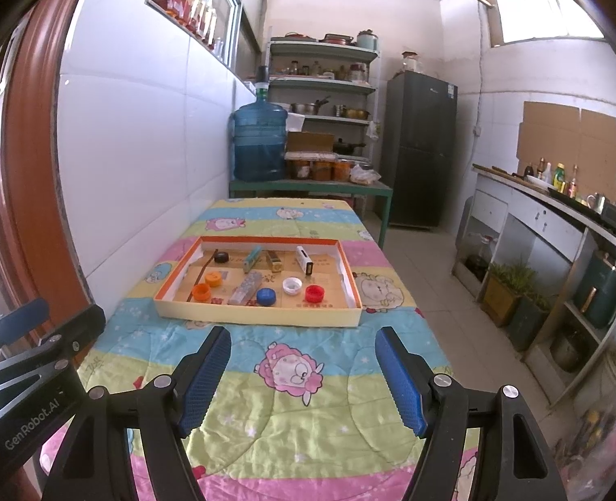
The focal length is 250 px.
How far is the cartoon-print quilt at pixel 293,416 from me, looking through this camera? No need to be exact. Answer: Around 21 centimeters
How far is the red cap at pixel 314,293 from me, looking through this camera? No need to be exact. Answer: Around 40 centimeters
How far is the white box at pixel 304,260 from me, looking through this camera? No need to be exact. Answer: Around 45 centimeters
How far is the dark fridge at pixel 421,148 from me, looking through this camera? No need to be exact. Answer: Around 192 centimeters
How far is the shallow cardboard tray at pixel 253,313 from me, looking through this camera? No need to be exact. Answer: Around 32 centimeters
How far is the shelf rack at pixel 324,83 from me, looking through this camera? No need to be exact. Answer: Around 189 centimeters
